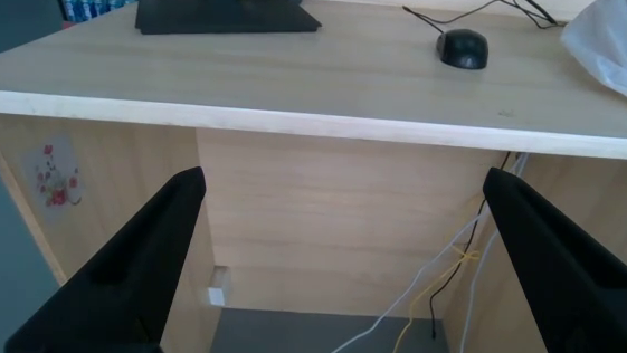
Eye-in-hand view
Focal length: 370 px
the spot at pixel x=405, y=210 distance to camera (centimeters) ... 90.3
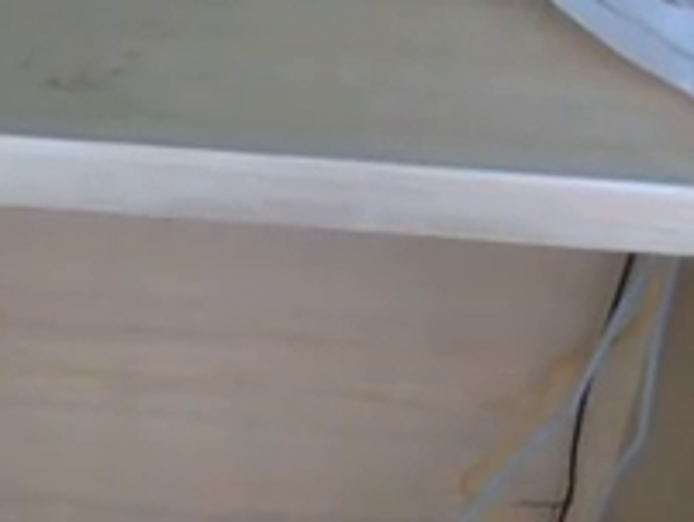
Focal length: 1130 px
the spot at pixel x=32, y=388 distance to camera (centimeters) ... 88.8
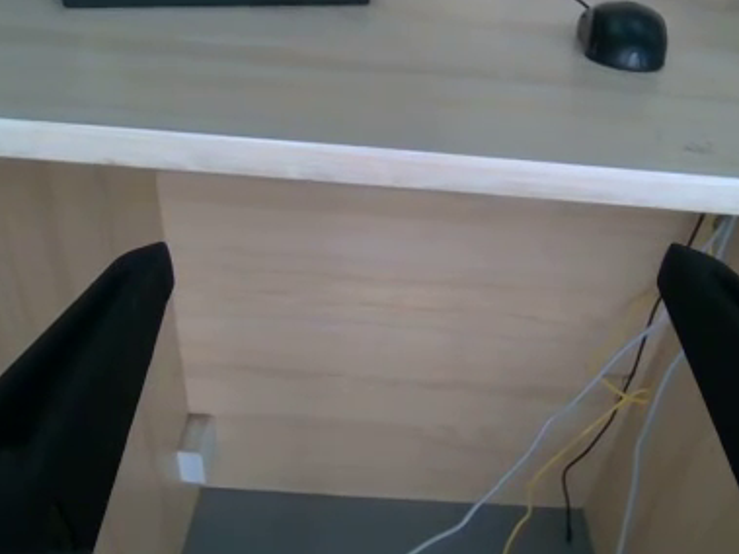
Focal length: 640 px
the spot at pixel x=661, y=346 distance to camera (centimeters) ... 91.1
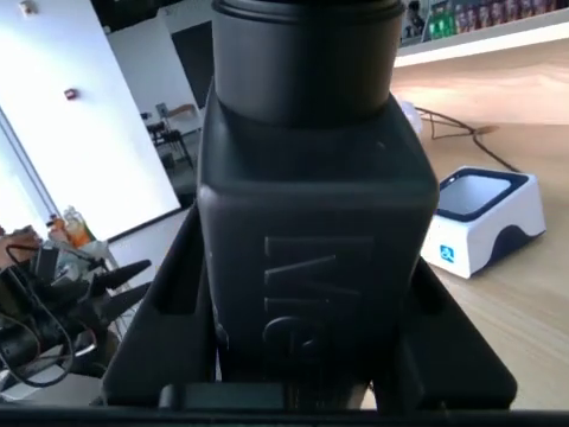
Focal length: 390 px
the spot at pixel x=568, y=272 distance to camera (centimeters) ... 36.1
